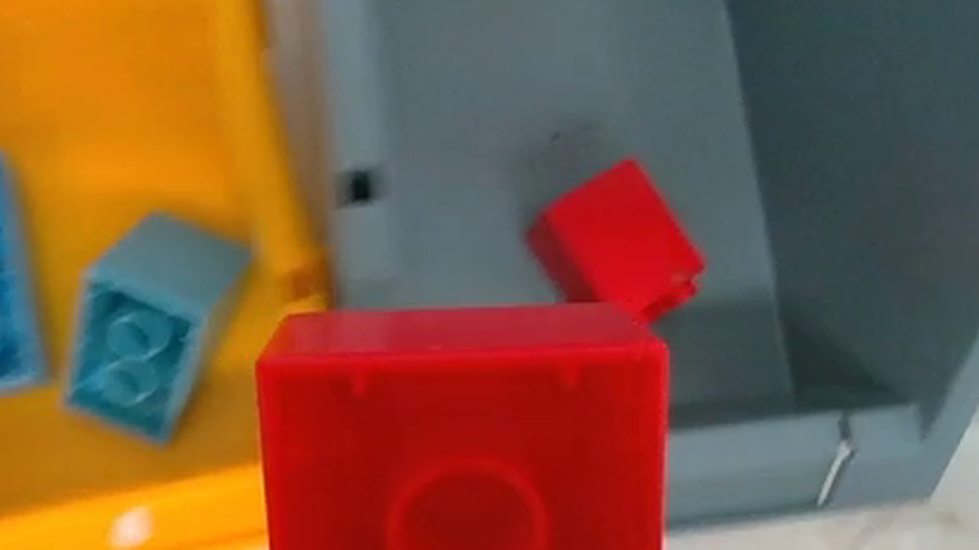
Q1. Which direction, left or right, would the smaller blue brick near [158, 296] need to go to end up on the other side of the small red lego near [608, 244] as seen by the camera?
A1. Right

Q2. After turning the image 90 degrees counterclockwise, is the small red lego near [608, 244] below or above the smaller blue brick near [158, 296]?
A2. Above

